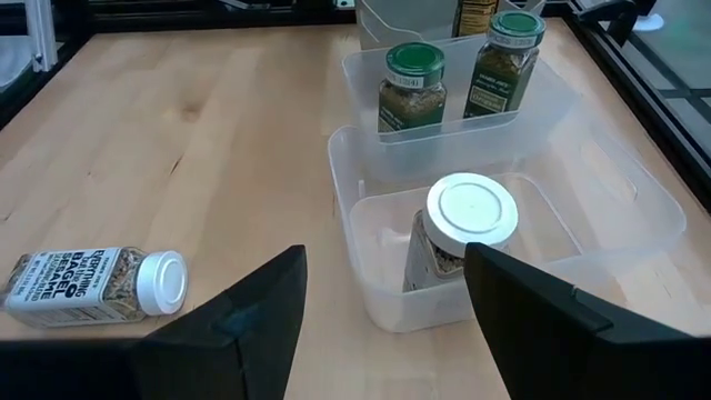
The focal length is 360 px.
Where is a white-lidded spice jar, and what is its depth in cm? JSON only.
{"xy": [112, 285], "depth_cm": 23.7}
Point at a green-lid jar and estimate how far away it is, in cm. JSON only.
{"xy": [507, 56], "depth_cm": 30.6}
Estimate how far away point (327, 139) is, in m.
0.383
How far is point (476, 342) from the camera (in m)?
0.245
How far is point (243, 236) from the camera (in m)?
0.311
